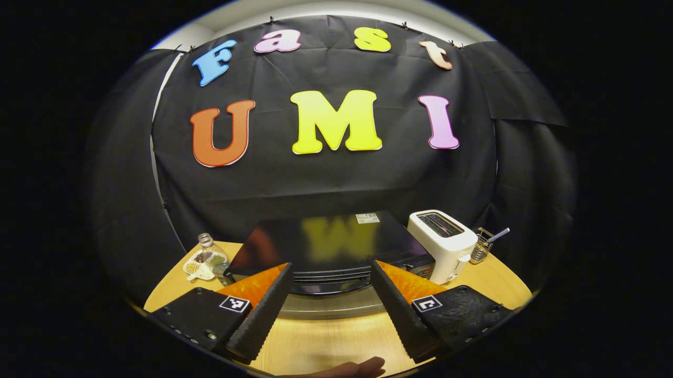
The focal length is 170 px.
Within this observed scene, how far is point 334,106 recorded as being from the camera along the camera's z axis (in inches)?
21.73

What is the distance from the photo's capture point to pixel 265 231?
30.7cm

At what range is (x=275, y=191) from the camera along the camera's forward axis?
59.1cm

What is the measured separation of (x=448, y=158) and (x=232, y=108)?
0.922 m

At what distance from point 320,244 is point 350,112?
0.529 meters

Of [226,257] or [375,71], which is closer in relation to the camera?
[226,257]

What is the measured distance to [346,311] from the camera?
0.237 m

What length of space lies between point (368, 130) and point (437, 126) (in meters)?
0.311

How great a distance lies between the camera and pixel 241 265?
19.9 cm

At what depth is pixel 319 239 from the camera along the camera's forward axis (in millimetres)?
275

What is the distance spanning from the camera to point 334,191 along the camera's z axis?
24.16 inches

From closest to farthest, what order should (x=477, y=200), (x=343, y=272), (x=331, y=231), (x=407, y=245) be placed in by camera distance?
(x=343, y=272) < (x=407, y=245) < (x=331, y=231) < (x=477, y=200)

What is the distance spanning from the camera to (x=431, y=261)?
19.0 cm

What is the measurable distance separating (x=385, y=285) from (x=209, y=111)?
79.7cm

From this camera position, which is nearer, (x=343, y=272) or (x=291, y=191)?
(x=343, y=272)

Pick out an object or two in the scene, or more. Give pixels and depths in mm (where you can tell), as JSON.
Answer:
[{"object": "wooden table", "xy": [326, 341]}, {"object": "small clear bottle", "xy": [207, 247]}, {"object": "white toaster", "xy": [441, 239], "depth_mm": 281}, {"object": "wire basket", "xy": [481, 249]}, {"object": "handle bar", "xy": [328, 286], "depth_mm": 177}, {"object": "electric oven", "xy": [328, 252], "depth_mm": 239}]

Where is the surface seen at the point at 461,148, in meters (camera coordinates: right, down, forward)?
(0.580, -0.226, 0.581)

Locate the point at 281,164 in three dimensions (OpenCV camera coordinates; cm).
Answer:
(-18.7, -11.5, 57.0)
